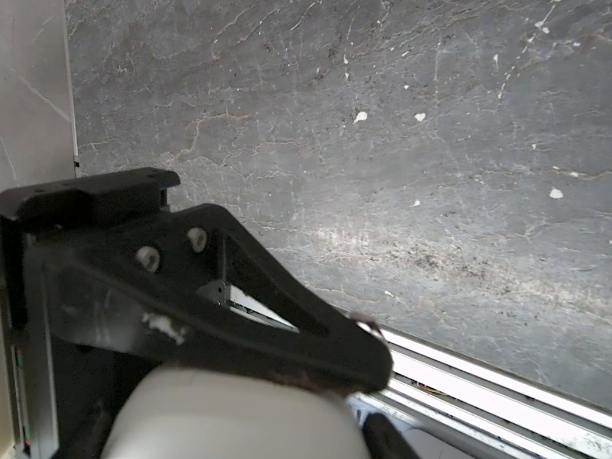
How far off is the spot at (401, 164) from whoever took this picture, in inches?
Looks like 14.9 in.
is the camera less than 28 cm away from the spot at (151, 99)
no
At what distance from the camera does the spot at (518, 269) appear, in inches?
14.2 in.
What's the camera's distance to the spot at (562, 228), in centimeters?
Approximately 34.0 cm.
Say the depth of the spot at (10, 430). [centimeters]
The camera is 10.6 cm from the spot at (10, 430).
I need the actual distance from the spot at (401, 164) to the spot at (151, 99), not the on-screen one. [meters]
It comes to 0.336 m.
